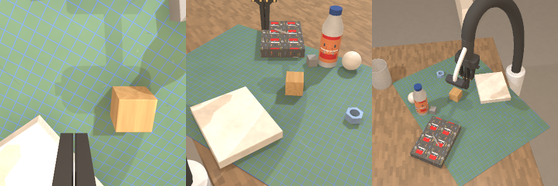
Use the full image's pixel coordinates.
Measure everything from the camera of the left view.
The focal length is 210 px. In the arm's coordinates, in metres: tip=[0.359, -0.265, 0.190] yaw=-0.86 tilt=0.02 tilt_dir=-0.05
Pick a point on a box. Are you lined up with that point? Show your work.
Box: at (20, 158)
Where the gripper would land: (72, 73)
Gap right in the image ≈ -0.069 m
Gap up in the image ≈ -0.111 m
Image right, in the arm's axes = (cos(yaw), sin(yaw)) = (cos(-0.86), sin(-0.86)) = (0.652, -0.758)
Image up, in the arm's axes = (-sin(yaw), cos(yaw)) = (0.758, 0.652)
Move = gap right × image right + gap up × image up = -0.069 × (0.652, -0.758) + (-0.111) × (0.758, 0.652) = (-0.129, -0.020) m
Goal = tip + move = (0.359, -0.265) + (-0.129, -0.020) = (0.230, -0.285) m
Length of the move = √((-0.129)² + (-0.020)²) = 0.131 m
Lined up (within 0.02 m)? 0.131 ≥ 0.02, so no
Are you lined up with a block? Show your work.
Block: at (132, 109)
Where the gripper would land: (72, 73)
Gap right in the image ≈ 0.065 m
Gap up in the image ≈ -0.027 m
Image right, in the arm's axes = (cos(yaw), sin(yaw)) = (cos(-0.86), sin(-0.86)) = (0.652, -0.758)
Image up, in the arm's axes = (-sin(yaw), cos(yaw)) = (0.758, 0.652)
Move = gap right × image right + gap up × image up = 0.065 × (0.652, -0.758) + (-0.027) × (0.758, 0.652) = (0.022, -0.067) m
Goal = tip + move = (0.359, -0.265) + (0.022, -0.067) = (0.381, -0.332) m
Length of the move = √(0.022² + (-0.067)²) = 0.071 m
Lined up (within 0.02 m)? 0.071 ≥ 0.02, so no
